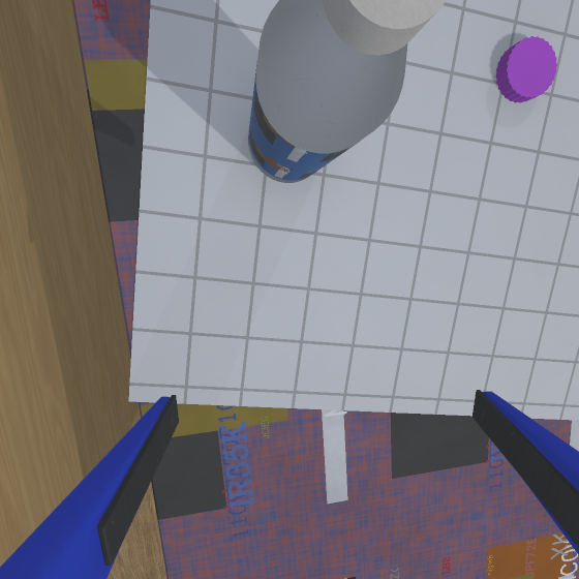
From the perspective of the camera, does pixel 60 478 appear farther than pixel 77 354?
No

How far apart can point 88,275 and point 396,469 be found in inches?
23.72

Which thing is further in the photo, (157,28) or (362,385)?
(362,385)

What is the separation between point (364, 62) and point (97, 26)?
22.0cm

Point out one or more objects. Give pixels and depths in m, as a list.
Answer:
- bottle (328, 79): 0.111 m
- cap (526, 69): 0.261 m

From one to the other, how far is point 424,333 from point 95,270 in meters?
0.627

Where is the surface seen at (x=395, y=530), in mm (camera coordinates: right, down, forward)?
(101, 231, 334)

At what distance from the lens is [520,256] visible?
30.1 cm

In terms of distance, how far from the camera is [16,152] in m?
0.463

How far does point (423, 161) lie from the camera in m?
0.274

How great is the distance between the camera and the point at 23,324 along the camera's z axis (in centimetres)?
44.4

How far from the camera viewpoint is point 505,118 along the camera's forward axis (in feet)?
0.910

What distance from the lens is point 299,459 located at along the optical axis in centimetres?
30.5

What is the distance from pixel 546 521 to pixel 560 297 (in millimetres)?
238

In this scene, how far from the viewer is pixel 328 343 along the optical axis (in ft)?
0.947

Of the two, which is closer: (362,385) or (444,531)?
(362,385)

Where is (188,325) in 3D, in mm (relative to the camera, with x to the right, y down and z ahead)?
(-78, 27, 269)

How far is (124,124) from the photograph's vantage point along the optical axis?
240 millimetres
